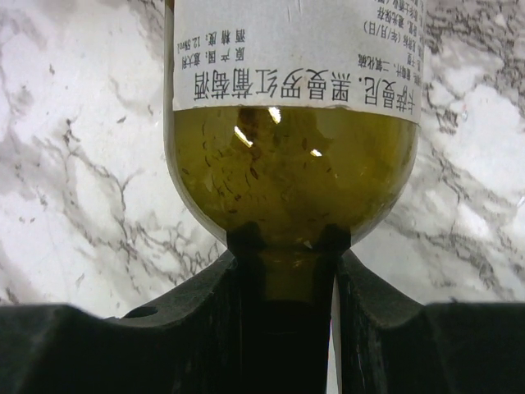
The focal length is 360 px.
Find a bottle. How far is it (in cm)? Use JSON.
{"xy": [293, 73], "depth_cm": 7.2}
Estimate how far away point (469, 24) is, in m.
0.18
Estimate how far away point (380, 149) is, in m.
0.08
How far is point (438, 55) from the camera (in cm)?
18.1
